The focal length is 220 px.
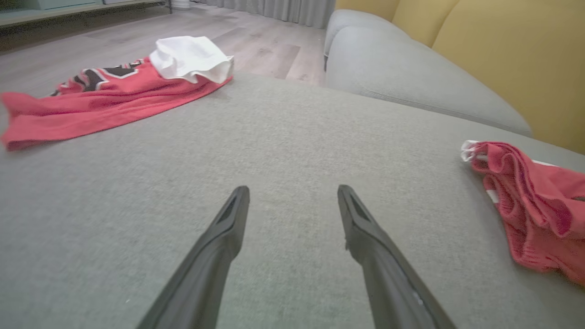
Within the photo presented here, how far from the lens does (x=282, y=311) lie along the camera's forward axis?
13.9 cm

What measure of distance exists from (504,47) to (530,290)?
108.0 centimetres

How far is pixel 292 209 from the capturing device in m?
0.19

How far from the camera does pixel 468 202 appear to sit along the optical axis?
0.723 feet

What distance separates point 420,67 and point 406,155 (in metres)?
0.61

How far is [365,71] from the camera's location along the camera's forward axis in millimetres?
656

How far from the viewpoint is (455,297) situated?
0.16 m

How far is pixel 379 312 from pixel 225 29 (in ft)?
8.89

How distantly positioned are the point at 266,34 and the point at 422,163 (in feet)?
8.46

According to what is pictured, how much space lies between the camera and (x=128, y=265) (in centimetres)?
14.3

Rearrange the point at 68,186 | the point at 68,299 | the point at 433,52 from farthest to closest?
1. the point at 433,52
2. the point at 68,186
3. the point at 68,299

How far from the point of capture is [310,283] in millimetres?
151

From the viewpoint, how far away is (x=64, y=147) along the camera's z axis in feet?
0.67

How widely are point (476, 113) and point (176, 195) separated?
2.372ft

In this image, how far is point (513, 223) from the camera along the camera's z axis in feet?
0.63

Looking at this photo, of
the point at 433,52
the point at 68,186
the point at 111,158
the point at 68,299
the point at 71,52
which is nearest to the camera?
the point at 68,299

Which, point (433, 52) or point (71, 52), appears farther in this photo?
point (71, 52)

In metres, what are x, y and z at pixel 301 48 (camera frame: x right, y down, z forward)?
(0.081, -1.206, 2.115)

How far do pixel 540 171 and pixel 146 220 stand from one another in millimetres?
340

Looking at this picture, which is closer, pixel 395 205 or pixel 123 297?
pixel 123 297

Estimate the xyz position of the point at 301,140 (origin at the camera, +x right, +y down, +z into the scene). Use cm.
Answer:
(1.0, -3.9, 25.5)

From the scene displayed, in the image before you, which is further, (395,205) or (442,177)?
(442,177)

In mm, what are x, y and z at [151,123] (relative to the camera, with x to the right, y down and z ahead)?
(-156, -56, 244)
